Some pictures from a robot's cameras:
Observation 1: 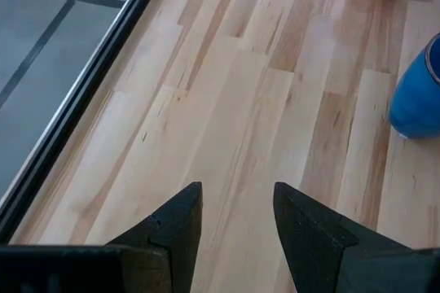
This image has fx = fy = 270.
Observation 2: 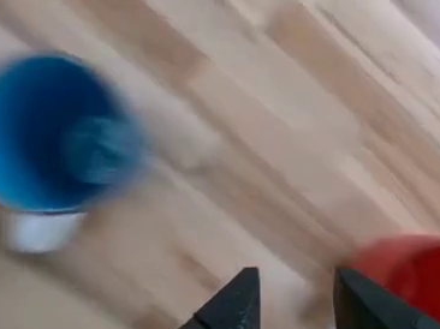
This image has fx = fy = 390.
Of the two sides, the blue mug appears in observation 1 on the right.
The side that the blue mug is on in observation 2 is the left.
